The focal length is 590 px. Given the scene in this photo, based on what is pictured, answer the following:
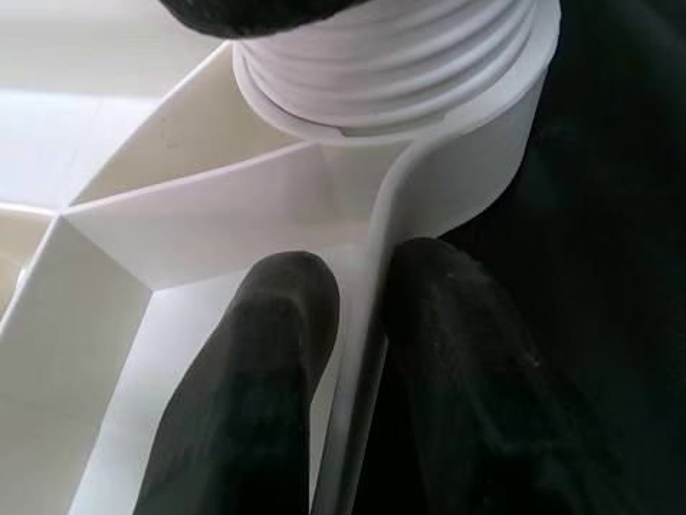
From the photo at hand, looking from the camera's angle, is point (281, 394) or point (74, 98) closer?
point (281, 394)

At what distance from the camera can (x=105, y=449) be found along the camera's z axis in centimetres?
13.2

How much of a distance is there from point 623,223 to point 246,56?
0.088 metres

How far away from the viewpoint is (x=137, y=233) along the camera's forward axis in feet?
0.421

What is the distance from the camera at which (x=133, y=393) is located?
0.137 m

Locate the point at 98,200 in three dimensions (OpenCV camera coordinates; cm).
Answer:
(-5.2, -1.2, 12.1)

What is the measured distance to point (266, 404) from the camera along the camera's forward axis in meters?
0.061

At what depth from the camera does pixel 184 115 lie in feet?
0.436

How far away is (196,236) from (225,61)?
4.0 centimetres

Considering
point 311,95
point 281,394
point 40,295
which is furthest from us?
point 40,295

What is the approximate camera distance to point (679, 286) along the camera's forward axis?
0.122 meters

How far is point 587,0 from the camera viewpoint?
17.0 cm

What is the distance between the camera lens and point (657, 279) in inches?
4.86

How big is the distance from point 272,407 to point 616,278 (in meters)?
0.091

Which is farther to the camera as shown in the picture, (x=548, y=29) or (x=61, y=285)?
(x=61, y=285)

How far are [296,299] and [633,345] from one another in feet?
0.247

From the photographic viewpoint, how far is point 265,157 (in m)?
0.102

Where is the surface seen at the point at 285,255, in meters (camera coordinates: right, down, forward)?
(-0.009, 0.000, 0.094)

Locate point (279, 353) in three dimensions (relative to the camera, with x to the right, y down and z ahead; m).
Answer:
(-0.007, 0.011, 0.066)

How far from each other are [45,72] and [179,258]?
3.91 inches

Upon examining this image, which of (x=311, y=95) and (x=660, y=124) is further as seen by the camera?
(x=660, y=124)

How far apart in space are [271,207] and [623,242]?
75mm

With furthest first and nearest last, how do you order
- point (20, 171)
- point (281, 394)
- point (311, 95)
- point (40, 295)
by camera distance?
point (20, 171) > point (40, 295) > point (311, 95) > point (281, 394)
